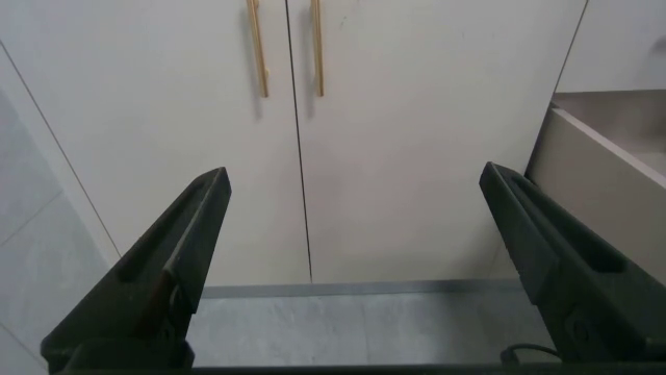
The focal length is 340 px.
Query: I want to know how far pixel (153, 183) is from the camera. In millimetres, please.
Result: 591 millimetres
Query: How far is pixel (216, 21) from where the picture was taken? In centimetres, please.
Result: 44 centimetres
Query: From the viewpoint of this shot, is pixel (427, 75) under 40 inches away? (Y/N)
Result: Y
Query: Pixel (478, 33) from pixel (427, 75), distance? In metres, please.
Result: 0.08 metres
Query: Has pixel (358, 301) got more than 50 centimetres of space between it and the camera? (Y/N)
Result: Y
